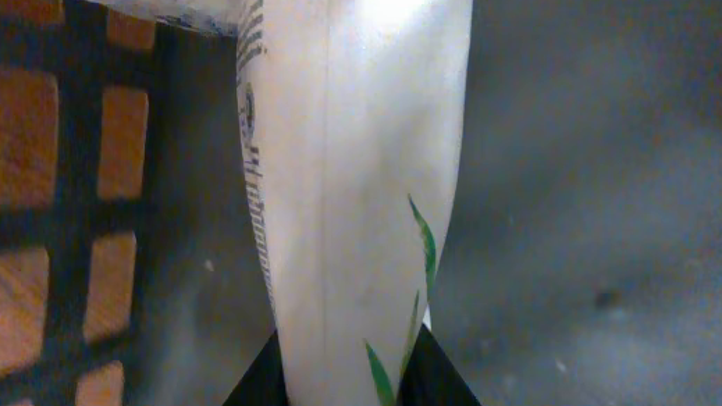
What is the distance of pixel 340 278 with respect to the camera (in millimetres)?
70

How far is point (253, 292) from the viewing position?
0.131m

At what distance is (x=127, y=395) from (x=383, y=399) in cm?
9.1

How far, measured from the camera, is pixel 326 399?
0.237 feet

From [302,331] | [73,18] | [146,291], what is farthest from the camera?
[146,291]

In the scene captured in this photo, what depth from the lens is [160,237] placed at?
12.4 cm

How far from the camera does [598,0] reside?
94mm

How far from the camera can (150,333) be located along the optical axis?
130 mm

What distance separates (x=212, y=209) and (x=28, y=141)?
4.9cm

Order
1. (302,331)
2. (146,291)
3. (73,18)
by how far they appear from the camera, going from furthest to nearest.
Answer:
1. (146,291)
2. (73,18)
3. (302,331)

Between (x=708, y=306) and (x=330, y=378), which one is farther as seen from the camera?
(x=708, y=306)

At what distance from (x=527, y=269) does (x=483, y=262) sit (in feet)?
0.033

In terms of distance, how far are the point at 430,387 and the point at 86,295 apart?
0.086 meters

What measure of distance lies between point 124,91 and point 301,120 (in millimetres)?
63

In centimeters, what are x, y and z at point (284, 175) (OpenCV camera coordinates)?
(-1.2, -0.4, 6.9)

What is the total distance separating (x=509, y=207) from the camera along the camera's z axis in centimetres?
10.5

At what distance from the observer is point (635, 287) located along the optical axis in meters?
0.099

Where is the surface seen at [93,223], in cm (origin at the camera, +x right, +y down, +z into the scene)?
(-6.3, 0.5, 10.6)

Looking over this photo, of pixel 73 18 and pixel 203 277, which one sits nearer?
pixel 73 18

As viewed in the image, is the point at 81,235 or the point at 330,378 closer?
the point at 330,378

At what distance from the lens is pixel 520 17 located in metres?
0.100

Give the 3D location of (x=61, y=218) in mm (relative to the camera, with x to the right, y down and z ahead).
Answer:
(-66, 4, 99)
